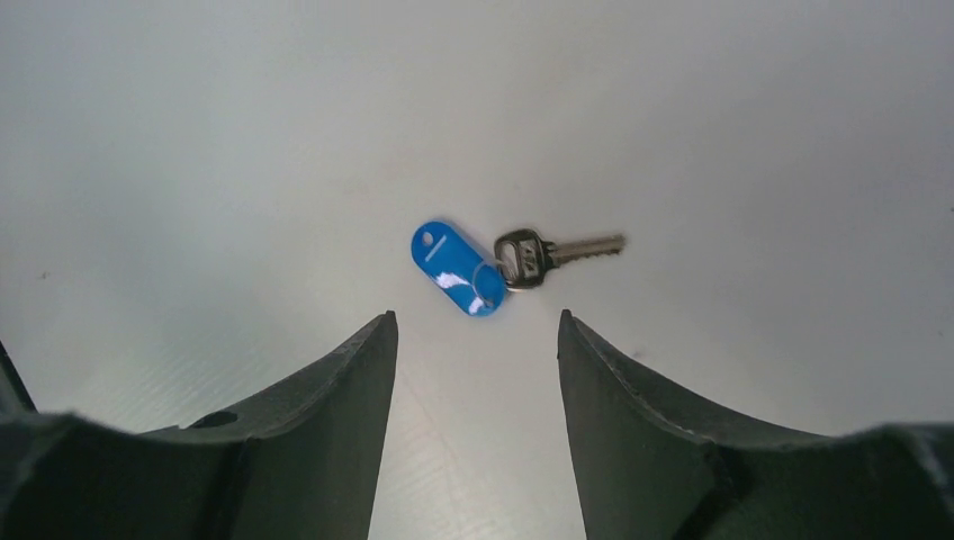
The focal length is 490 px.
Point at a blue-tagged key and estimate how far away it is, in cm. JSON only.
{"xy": [468, 278], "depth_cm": 20.1}
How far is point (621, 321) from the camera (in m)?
0.193
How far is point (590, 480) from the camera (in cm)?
10.7
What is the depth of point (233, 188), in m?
0.235
